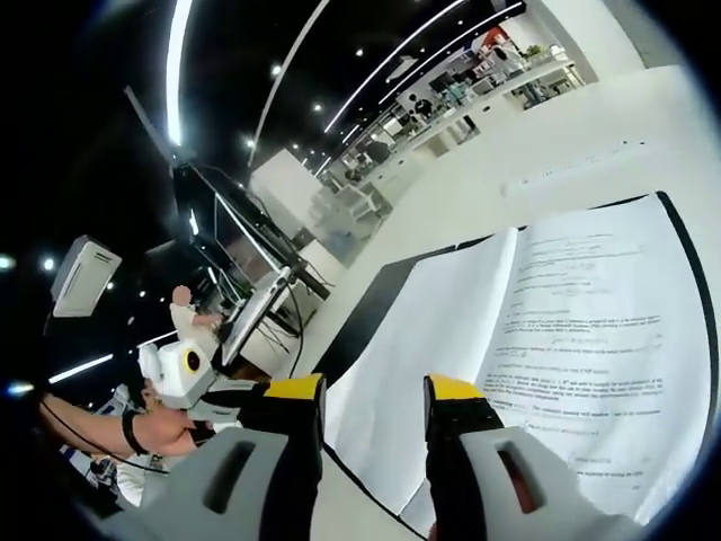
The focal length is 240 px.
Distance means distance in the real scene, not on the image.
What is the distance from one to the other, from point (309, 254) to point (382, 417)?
1.856 meters

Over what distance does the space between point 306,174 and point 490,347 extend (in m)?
4.892

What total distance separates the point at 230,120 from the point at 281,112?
3.541ft

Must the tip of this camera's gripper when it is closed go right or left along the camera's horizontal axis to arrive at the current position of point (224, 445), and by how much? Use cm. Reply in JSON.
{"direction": "left", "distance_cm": 4.5}

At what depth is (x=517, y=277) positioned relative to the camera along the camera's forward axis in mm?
190

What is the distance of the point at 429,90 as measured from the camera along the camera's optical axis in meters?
3.870

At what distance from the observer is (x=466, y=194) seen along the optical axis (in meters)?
0.433

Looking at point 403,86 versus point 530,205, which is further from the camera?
point 403,86

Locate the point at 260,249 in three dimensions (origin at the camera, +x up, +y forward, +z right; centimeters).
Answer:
(5.7, 48.2, -23.8)

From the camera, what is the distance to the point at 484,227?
0.310 metres

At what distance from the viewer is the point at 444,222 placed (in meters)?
0.422

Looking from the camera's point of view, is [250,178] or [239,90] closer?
[239,90]

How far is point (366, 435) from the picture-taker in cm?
19.1

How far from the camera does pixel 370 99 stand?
420.2 centimetres

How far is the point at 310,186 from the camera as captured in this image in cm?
432.9

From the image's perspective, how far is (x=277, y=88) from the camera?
232.5 cm

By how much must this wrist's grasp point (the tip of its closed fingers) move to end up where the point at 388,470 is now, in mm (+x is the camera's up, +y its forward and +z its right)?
(-93, 17, 11)

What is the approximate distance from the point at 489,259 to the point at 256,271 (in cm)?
58.0

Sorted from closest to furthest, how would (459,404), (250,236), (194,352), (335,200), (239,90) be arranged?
(459,404), (194,352), (250,236), (239,90), (335,200)

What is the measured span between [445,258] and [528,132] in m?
0.449

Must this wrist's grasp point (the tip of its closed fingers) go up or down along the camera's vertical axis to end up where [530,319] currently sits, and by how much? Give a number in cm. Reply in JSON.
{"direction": "up", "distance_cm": 2.8}

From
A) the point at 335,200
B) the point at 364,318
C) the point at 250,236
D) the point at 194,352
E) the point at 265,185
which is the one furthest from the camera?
the point at 265,185

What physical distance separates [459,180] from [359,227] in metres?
3.091

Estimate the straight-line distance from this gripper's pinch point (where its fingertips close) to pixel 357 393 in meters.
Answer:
0.146

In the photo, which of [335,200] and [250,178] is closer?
[335,200]

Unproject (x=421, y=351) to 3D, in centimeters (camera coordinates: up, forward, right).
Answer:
(-7.6, 22.8, 5.3)

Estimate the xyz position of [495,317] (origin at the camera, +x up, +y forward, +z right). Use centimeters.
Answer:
(-3.6, 18.3, 10.8)
